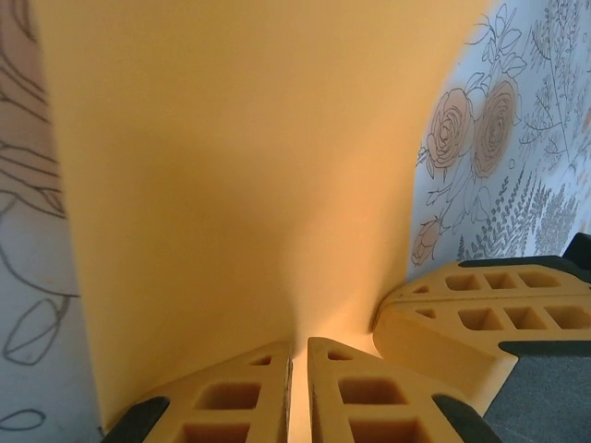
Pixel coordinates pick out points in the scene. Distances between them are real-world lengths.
- the point at (x=304, y=197) → the point at (x=321, y=260) length: 20 millimeters
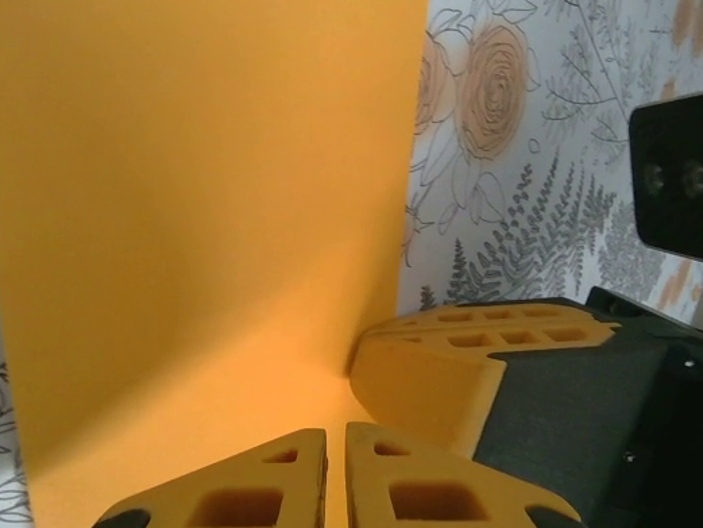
- the point at (x=33, y=51) → the point at (x=661, y=134) length: 146 millimeters
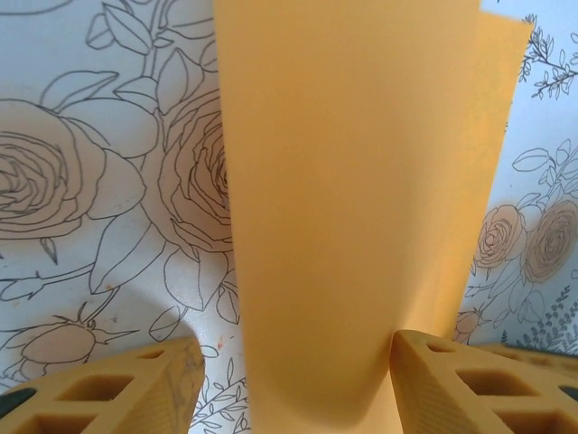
- the point at (x=232, y=202) → the point at (x=53, y=343) length: 49 millimeters
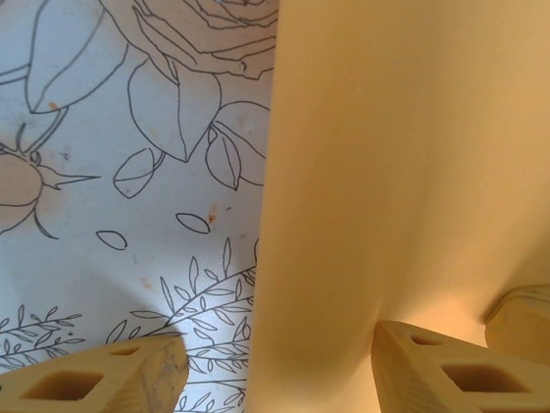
- the point at (x=114, y=87) → the point at (x=270, y=410) length: 87 millimeters
